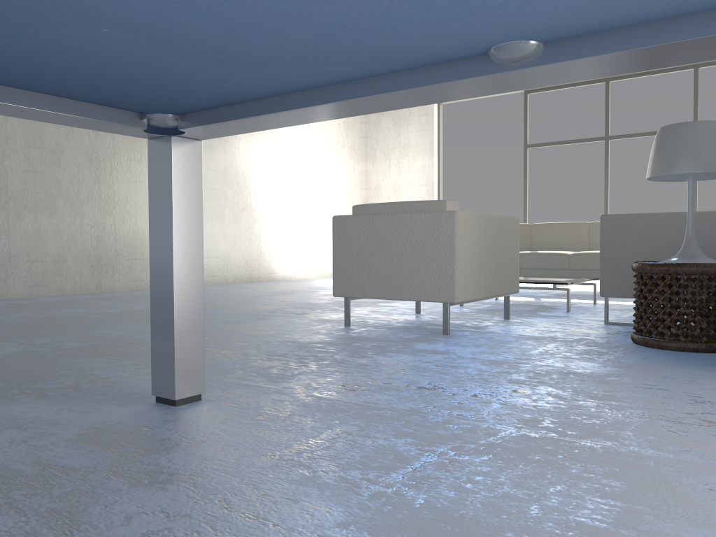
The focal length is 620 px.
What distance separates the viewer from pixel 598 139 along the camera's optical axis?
7643 millimetres

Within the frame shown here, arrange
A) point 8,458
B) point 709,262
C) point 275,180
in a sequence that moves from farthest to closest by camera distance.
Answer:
point 275,180 → point 709,262 → point 8,458

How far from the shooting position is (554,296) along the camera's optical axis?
17.3 feet

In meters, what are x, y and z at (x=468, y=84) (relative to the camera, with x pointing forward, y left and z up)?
(1.13, -0.20, 0.33)

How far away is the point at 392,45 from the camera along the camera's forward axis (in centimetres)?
102

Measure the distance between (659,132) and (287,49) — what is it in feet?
6.96

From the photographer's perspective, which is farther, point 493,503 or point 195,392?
point 195,392

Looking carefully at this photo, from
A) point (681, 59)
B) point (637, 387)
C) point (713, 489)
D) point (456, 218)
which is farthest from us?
point (456, 218)

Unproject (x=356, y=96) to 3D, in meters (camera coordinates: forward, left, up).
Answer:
(1.23, 0.00, 0.34)

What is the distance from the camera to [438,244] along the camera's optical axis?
2.97 metres

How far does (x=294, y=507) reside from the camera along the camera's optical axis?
1.01 meters

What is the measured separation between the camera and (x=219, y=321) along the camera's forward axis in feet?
11.6

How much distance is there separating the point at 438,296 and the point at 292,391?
1318mm

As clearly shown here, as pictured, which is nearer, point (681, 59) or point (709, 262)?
point (681, 59)

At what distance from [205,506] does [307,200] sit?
7521mm

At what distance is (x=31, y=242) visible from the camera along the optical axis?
541 cm

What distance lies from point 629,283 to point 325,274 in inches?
230

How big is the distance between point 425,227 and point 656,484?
2006 millimetres

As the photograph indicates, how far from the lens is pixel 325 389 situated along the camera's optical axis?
1.84m

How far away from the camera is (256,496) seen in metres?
1.05

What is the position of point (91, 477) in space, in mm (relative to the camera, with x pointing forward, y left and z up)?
(1146, 493, -386)

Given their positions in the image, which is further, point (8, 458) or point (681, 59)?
point (8, 458)

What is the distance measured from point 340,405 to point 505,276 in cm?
197
